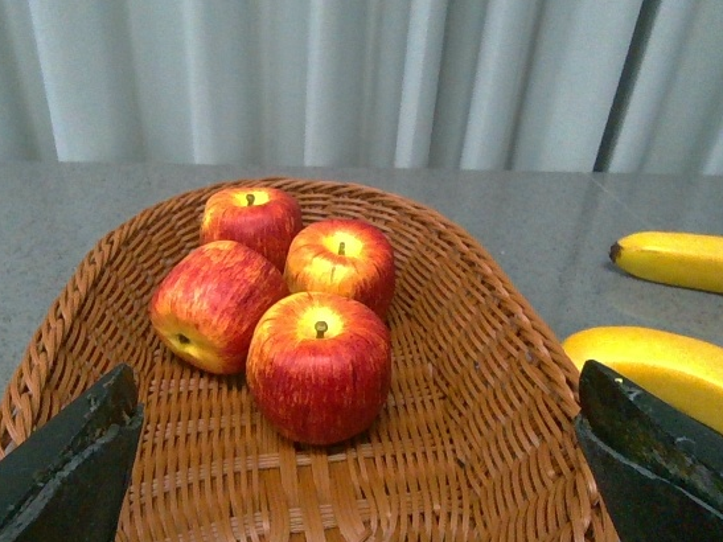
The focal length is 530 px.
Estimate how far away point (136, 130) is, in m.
0.653
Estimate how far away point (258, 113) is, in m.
0.641
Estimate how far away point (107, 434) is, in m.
0.083
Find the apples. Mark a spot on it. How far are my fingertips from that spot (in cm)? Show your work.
Where the fingertips would meet: pixel (354, 354), depth ≈ 10.2 cm
Apples: pixel (319, 364), depth ≈ 22.6 cm
Forward = object depth - fingertip depth = 22.6 - 10.2 = 12.4 cm
Right of the fingertips ≈ -0.2 cm
Down from the fingertips ≈ 2.7 cm
Straight-line distance = √(forward² + right² + down²) = √(12.4² + (-0.2)² + 2.7²) = 12.7 cm
